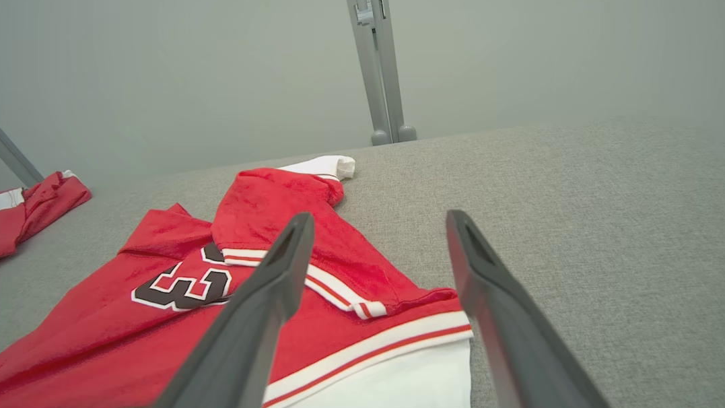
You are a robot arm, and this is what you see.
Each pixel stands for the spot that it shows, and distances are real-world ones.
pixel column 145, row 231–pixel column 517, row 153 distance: 15.9 inches
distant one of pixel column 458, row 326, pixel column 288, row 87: Pixel column 288, row 87
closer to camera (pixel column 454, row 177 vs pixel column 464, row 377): Pixel column 464, row 377
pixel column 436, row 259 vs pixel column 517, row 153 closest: Pixel column 436, row 259
